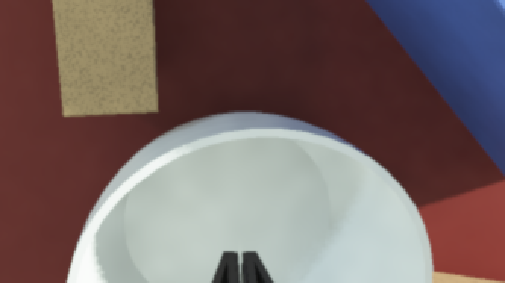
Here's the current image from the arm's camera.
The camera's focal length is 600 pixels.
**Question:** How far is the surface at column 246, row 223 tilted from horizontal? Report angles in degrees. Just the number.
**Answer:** 0

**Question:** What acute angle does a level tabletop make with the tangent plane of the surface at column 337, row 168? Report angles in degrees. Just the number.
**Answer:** 70

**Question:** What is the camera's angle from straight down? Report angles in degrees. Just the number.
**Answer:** 23

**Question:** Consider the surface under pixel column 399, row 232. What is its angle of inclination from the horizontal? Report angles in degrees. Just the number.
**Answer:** 82

